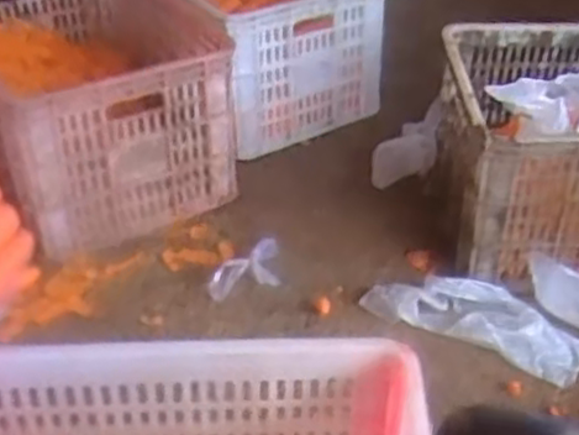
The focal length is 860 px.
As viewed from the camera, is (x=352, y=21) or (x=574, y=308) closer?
(x=574, y=308)

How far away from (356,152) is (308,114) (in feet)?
0.428

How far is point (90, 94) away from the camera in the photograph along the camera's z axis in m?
1.353

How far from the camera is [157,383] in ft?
2.953

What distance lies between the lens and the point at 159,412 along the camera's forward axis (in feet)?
3.073

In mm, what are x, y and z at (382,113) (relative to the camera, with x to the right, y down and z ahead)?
(204, -227, 1861)

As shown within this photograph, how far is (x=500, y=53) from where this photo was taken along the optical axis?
5.015 feet

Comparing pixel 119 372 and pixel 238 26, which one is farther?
pixel 238 26

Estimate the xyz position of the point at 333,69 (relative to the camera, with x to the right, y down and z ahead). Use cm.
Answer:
(9.2, -29.4, 171.7)

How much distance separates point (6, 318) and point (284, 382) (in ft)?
2.087

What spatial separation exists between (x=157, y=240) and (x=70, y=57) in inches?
17.71

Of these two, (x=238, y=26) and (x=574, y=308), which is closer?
(x=574, y=308)

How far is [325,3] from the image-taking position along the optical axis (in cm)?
164.6

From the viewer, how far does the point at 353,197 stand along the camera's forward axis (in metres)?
1.697

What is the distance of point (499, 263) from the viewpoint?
1344mm

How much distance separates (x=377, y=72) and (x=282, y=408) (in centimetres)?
103.3

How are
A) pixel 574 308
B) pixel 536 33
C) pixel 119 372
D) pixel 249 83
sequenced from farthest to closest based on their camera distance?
pixel 249 83 → pixel 536 33 → pixel 574 308 → pixel 119 372

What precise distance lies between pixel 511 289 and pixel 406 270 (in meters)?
0.193

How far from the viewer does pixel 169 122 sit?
4.775 ft

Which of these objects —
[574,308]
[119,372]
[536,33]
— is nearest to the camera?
[119,372]

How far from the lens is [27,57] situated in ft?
5.726

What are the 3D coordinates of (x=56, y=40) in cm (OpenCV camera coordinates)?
(-45.7, -35.5, 179.6)

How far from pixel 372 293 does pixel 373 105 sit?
1.840ft
